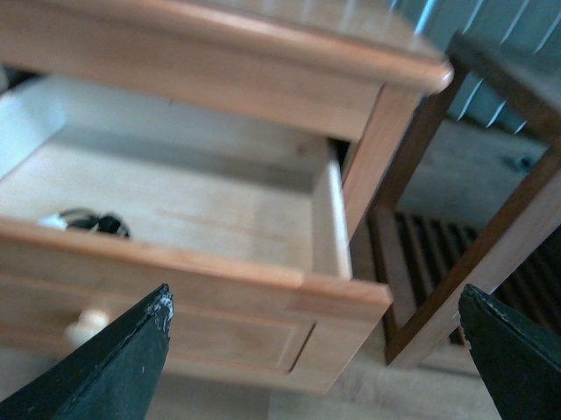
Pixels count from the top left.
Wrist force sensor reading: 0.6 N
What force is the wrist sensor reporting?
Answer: 0.6 N
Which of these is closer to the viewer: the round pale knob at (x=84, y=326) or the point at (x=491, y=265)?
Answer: round pale knob at (x=84, y=326)
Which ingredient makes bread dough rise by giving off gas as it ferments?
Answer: Yeast
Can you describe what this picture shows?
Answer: A pair of black gripper fingers is in front of a wooden table with an open, nearly empty drawer, next to a dark slatted wooden piece of furniture.
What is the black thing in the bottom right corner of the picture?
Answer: A gripper finger
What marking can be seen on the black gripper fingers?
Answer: They have fine parallel ridges running along them.
